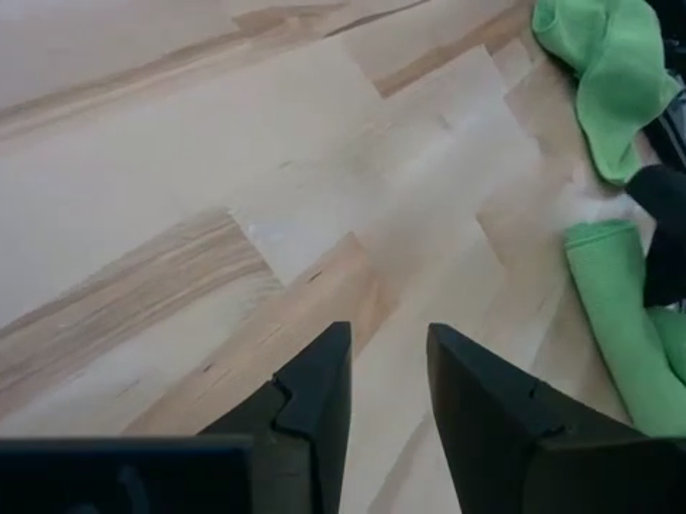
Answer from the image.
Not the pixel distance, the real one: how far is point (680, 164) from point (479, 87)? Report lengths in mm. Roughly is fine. 398 mm
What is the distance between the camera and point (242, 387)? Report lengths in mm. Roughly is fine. 165 mm
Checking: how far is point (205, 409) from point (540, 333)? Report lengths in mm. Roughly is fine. 220 mm
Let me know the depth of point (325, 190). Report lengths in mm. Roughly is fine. 216 mm
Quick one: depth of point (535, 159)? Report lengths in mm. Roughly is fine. 358 mm
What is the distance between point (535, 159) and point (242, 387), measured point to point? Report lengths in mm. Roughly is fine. 295 mm
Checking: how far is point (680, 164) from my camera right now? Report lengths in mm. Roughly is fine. 569 mm
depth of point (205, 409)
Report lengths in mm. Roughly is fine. 155 mm
